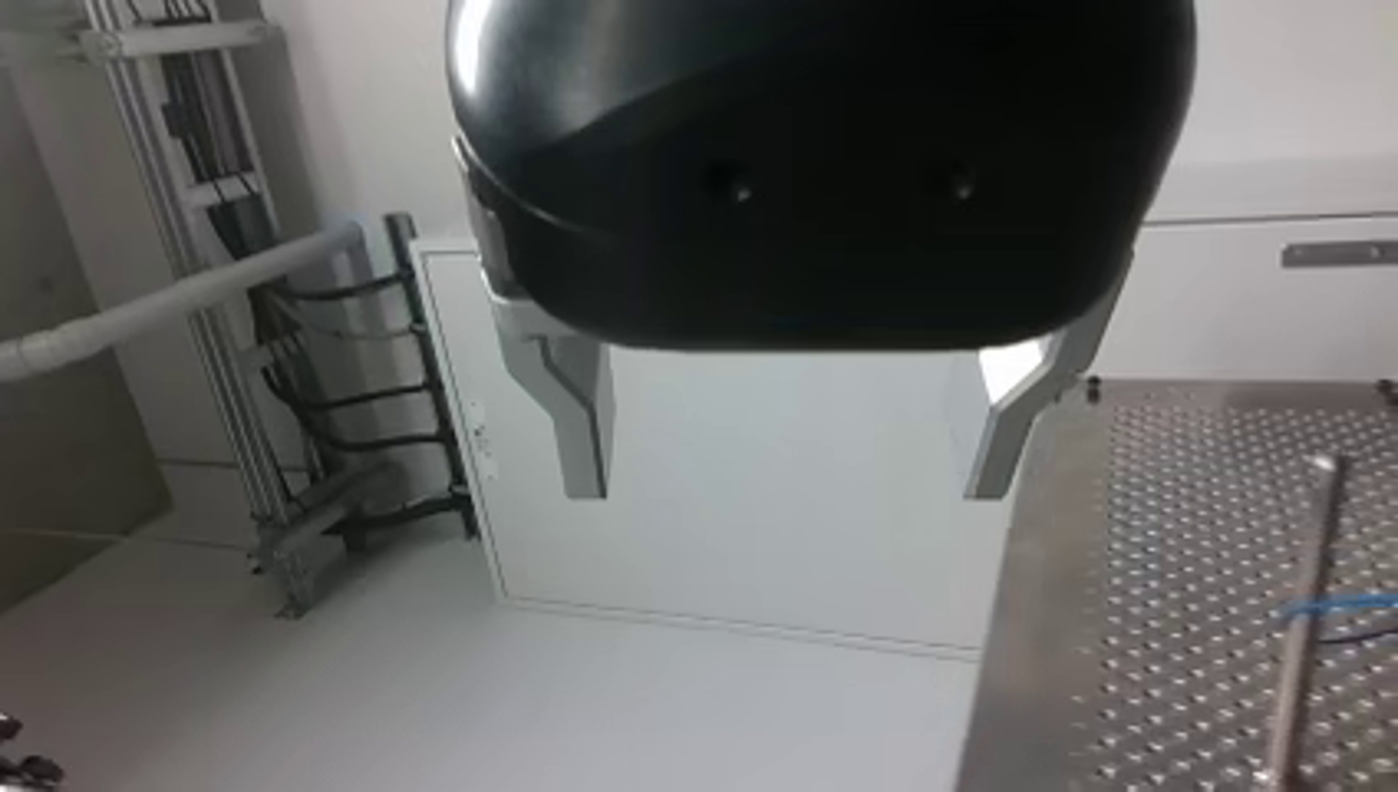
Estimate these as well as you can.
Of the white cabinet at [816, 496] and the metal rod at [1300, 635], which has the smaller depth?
The metal rod
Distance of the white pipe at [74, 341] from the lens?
Roughly 143.1 cm
